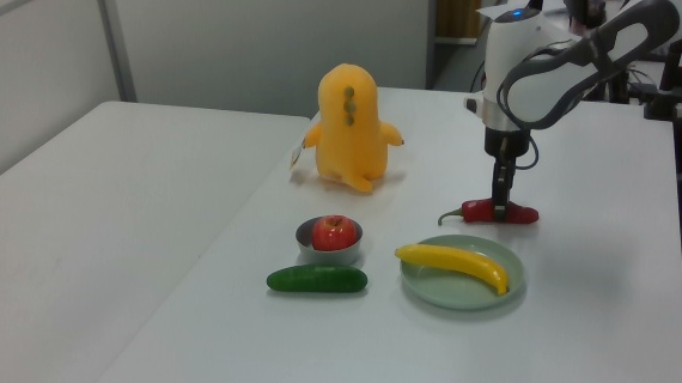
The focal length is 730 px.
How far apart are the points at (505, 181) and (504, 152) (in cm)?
4.8
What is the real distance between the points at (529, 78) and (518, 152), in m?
0.211
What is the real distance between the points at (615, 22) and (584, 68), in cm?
6.8
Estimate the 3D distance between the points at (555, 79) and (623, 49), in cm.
9.5
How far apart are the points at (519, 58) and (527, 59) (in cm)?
1.2
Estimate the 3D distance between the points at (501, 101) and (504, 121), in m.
0.035
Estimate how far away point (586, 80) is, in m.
0.994
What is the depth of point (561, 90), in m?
1.016
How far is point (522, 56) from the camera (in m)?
1.120
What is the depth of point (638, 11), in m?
0.923
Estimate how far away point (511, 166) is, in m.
1.262
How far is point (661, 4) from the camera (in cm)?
90.7
